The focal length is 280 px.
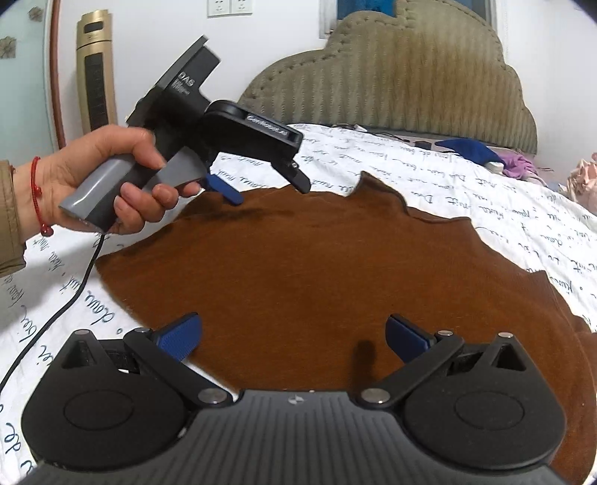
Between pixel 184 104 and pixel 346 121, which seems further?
pixel 346 121

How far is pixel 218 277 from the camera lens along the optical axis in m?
0.212

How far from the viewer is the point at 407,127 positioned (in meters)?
1.127

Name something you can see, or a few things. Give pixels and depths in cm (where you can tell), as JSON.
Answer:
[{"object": "black cable", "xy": [63, 306]}, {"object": "padded olive headboard", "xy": [410, 86], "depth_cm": 101.3}, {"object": "gold tower fan", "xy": [95, 86], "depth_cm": 58.6}]

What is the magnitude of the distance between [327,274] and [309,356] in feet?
0.249

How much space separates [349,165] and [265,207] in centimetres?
21.2

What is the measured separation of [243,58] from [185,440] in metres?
1.132

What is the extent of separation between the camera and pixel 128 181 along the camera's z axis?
0.175 meters

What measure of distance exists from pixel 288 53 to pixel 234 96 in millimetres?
278

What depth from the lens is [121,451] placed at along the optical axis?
1.30 inches

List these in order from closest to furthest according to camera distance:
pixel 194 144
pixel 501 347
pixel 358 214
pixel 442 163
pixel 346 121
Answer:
1. pixel 501 347
2. pixel 194 144
3. pixel 358 214
4. pixel 442 163
5. pixel 346 121

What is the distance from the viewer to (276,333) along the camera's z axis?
6.93 inches

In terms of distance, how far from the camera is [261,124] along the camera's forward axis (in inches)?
8.08

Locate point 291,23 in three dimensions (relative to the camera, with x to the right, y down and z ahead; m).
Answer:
(-0.014, -0.884, 0.823)

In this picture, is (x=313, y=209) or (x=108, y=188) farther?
(x=313, y=209)

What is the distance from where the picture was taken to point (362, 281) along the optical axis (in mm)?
215

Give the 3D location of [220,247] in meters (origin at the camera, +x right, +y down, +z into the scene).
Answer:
(-0.065, -0.002, 0.240)

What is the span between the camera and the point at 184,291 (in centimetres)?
20.1
